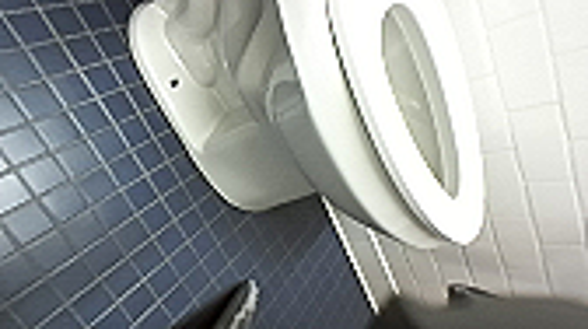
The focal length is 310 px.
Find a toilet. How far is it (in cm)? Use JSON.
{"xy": [309, 89], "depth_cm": 33.0}
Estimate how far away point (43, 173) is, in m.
0.477
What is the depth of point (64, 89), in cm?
50.9
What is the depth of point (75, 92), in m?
0.518
